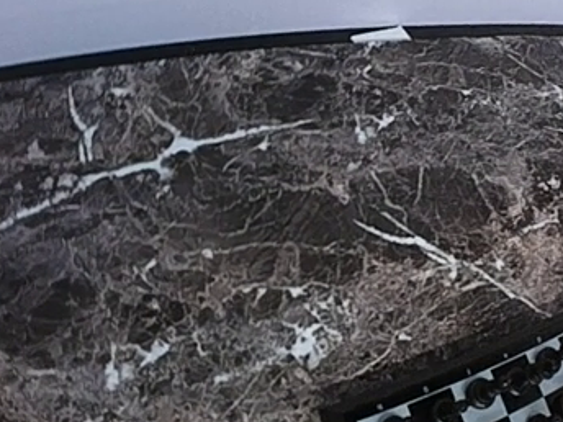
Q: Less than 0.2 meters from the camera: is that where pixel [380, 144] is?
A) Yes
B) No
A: B
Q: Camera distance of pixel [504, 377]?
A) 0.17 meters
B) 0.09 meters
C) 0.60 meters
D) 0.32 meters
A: D
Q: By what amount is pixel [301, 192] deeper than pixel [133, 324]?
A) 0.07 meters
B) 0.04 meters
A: A
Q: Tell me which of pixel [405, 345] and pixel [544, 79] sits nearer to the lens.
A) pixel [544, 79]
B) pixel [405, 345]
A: B
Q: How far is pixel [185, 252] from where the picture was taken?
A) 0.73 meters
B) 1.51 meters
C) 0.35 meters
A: C
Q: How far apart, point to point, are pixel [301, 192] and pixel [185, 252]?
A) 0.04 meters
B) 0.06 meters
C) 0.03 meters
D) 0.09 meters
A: D
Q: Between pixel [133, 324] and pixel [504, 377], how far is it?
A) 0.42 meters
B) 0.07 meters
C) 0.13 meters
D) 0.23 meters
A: D
